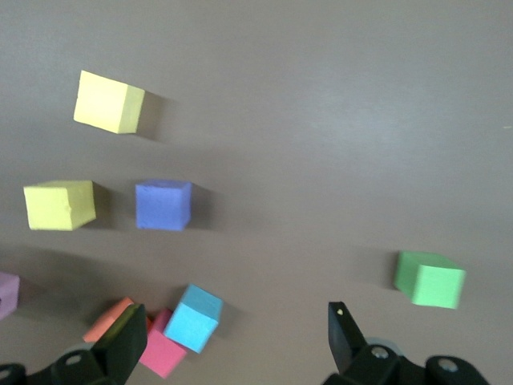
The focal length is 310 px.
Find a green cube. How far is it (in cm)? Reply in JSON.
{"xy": [430, 278], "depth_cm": 42.8}
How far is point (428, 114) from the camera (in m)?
0.44
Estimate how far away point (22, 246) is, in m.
0.49
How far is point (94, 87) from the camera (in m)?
0.39
